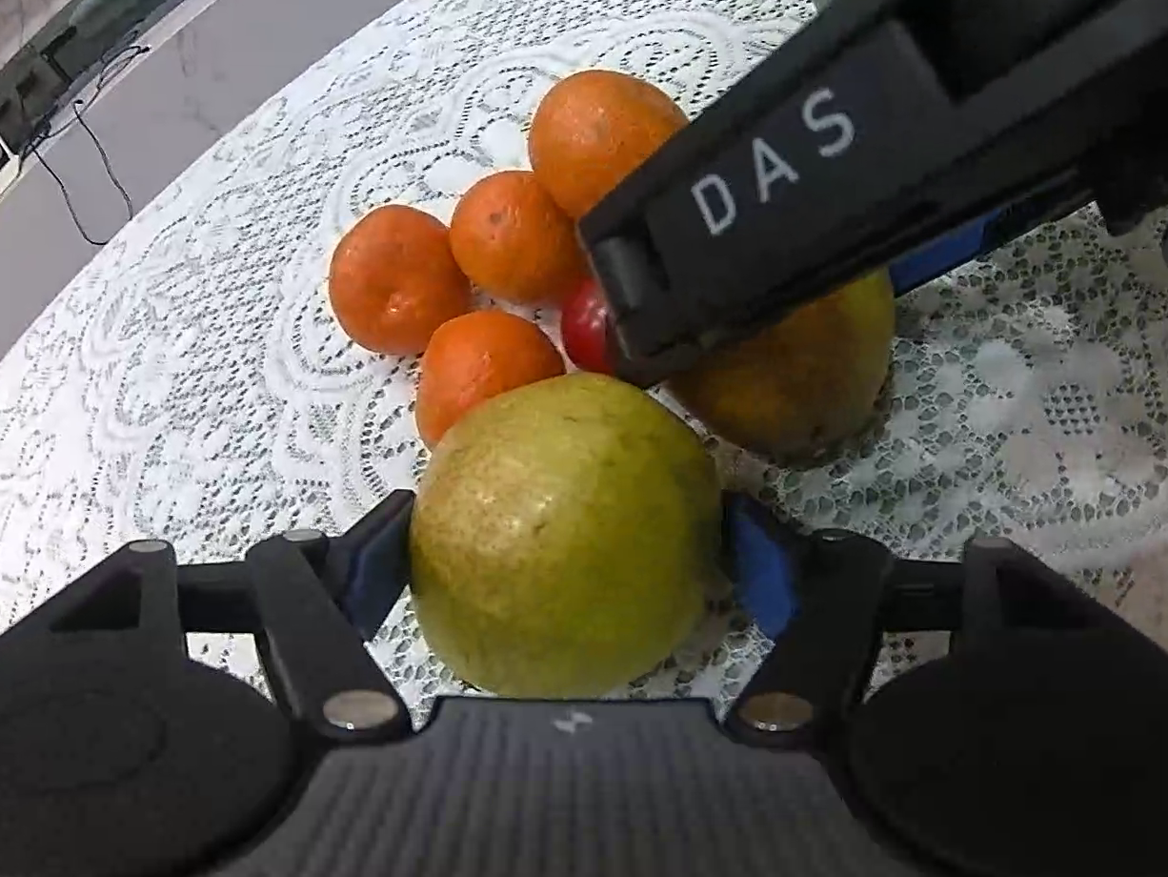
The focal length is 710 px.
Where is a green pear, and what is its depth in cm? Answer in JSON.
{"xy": [564, 538], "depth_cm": 11.7}
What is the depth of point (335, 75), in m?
0.40
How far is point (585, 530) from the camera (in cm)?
11.8
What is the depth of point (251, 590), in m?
0.09
